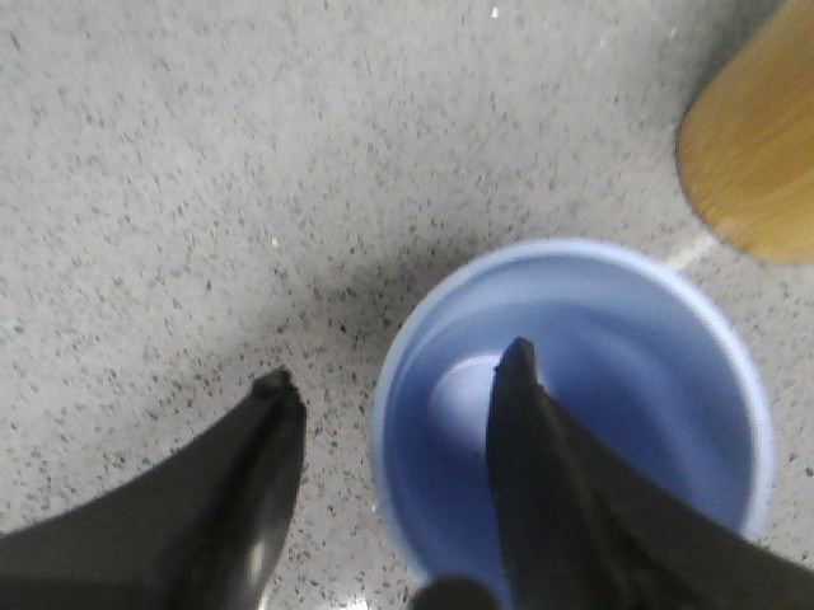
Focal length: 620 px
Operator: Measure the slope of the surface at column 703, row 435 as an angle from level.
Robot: 78 degrees
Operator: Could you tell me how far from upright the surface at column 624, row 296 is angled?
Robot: 9 degrees
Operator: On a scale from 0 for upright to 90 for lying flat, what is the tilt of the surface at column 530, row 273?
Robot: 5 degrees
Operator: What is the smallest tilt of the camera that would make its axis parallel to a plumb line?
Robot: 10 degrees
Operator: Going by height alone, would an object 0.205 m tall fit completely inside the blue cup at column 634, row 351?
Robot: No
